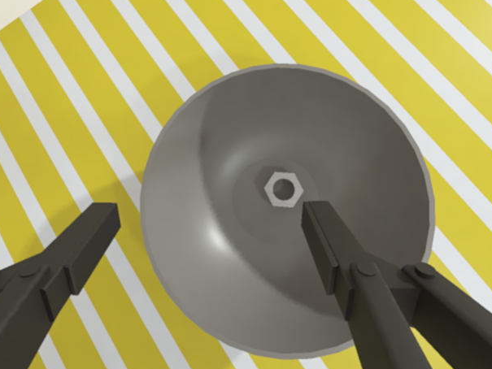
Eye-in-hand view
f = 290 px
> Which way must you shift to be aligned with the nut seen at (x=296, y=188): left or right?
right
> Is the bowl seen at (x=258, y=244) positioned to the left or right of the gripper in this frame?
right
> Q: Based on the wrist camera image, which vertical direction must the end effector shift to point directly at the bowl seen at (x=258, y=244)?
down
> In the wrist camera, up or down from the end effector centerline, how far is the spot at pixel (x=251, y=299)?
down by 98mm
> The spot at pixel (x=185, y=48): left or right of the hand?
left
> How much left-right adjustment before the fingers are lined up with the spot at pixel (x=251, y=299)?
right by 22mm
> The gripper tips — how far from the spot at pixel (x=441, y=189)?
202mm
